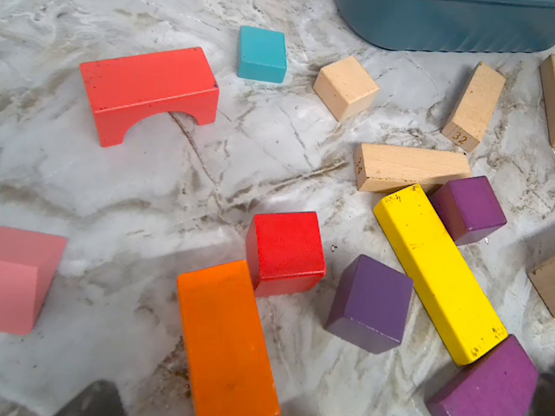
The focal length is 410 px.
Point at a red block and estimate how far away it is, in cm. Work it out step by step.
Pixel: (137, 87)
Opposite edges: (91, 106), (213, 78)
Span in the image = √((213 - 91)² + (106 - 78)²) = 125 px
True span ≈ 5.6 cm
Distance = focal length · true span / span in the image = 410 · 5.6 / 125 = 18.4 cm
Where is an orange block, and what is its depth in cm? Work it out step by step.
Pixel: (231, 376)
Opposite edges: (188, 360), (264, 343)
Span in the image = √((264 - 188)² + (360 - 343)²) = 78 px
True span ≈ 2.8 cm
Distance = focal length · true span / span in the image = 410 · 2.8 / 78 = 14.7 cm
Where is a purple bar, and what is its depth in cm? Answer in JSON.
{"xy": [482, 404], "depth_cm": 19.1}
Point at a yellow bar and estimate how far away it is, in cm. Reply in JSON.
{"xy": [462, 313], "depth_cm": 20.9}
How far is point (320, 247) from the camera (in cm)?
18.8
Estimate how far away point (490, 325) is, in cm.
21.1
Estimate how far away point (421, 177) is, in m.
0.241
